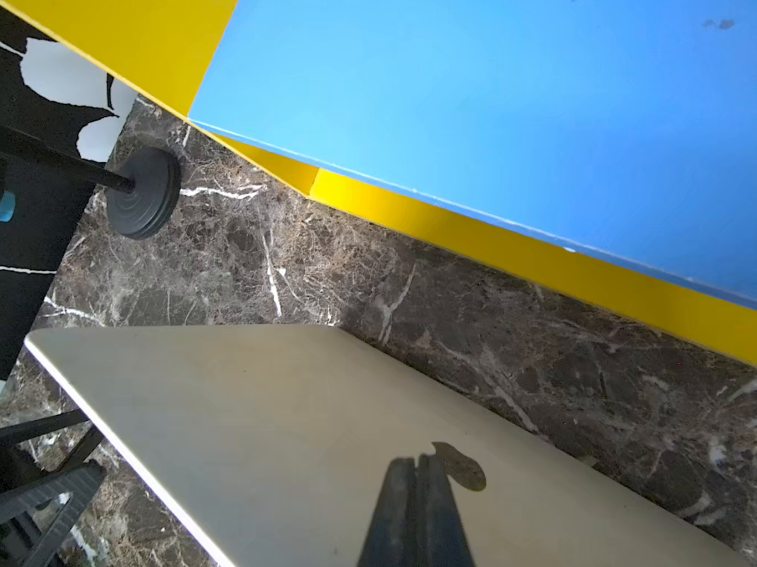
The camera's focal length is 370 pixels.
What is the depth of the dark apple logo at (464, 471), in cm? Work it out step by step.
Physical size ~ 2.5 cm
Opposite edges: (433, 446), (485, 487)
Size in pixels = sqrt((485 - 433)**2 + (487 - 446)**2) = 66 px
Distance from the camera = focal length * physical size / size in pixels = 370 * 2.5 / 66 = 14.0 cm
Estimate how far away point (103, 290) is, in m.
0.459
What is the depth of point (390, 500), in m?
0.075
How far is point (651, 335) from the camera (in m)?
0.254
